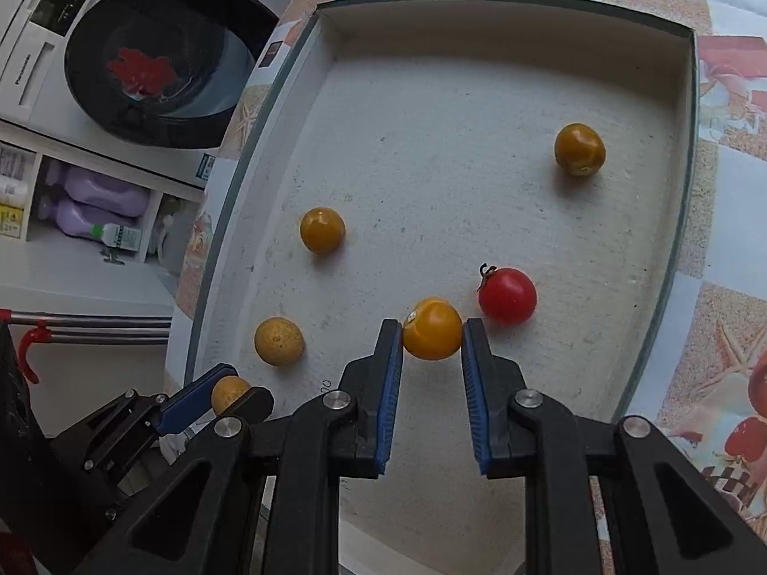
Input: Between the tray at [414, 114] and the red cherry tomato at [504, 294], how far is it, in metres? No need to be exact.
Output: 0.10 metres
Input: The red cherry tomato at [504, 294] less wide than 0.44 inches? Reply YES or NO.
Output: NO
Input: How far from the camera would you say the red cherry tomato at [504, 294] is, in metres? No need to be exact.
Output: 0.13 metres
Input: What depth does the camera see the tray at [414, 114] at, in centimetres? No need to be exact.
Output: 18 centimetres
